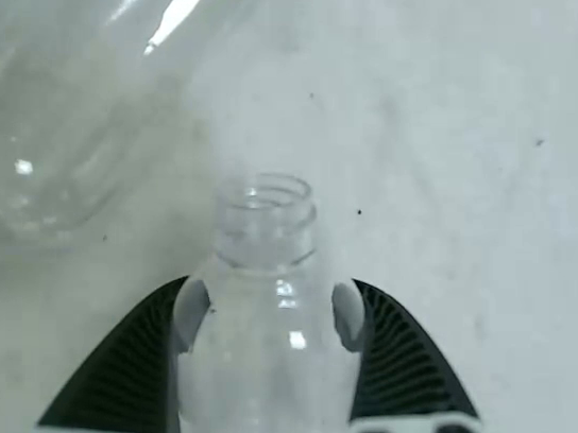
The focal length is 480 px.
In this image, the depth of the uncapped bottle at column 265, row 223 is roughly 5.0 in.
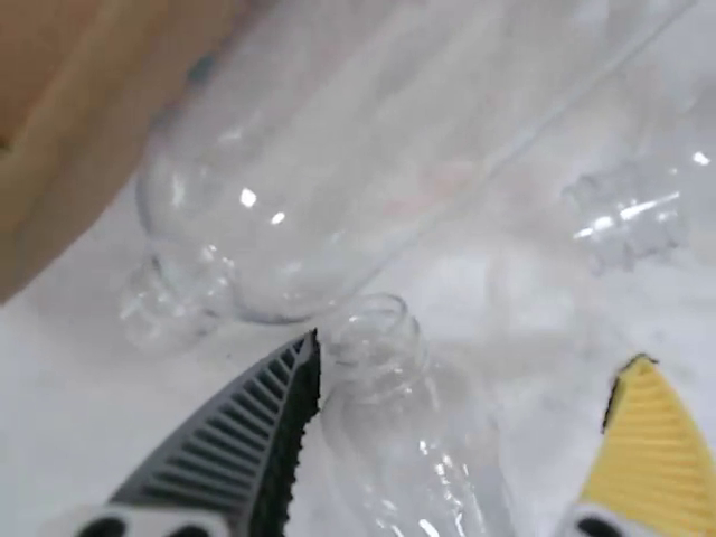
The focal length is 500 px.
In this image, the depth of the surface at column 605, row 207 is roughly 4.5 in.
